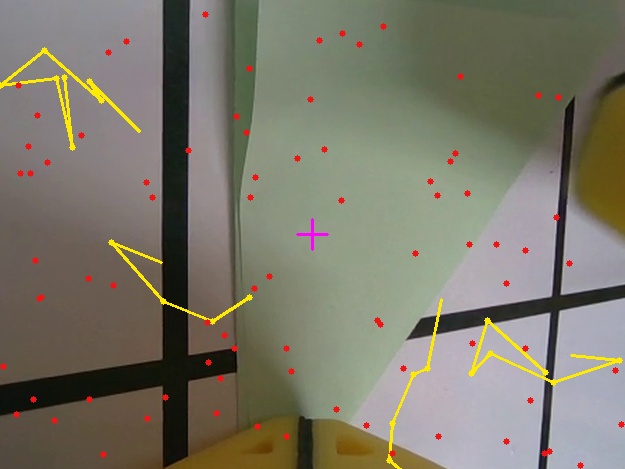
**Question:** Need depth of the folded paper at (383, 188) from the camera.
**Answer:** 102 mm

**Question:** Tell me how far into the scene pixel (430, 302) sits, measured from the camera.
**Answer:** 112 mm

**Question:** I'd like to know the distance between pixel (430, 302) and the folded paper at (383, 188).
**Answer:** 27 mm

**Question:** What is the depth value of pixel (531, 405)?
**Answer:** 137 mm

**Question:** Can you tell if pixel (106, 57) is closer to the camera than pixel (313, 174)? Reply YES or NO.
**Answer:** YES

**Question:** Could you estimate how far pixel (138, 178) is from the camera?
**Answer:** 75 mm

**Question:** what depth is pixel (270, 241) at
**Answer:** 89 mm

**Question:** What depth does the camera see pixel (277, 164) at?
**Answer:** 88 mm

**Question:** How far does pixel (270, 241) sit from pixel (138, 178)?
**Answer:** 24 mm

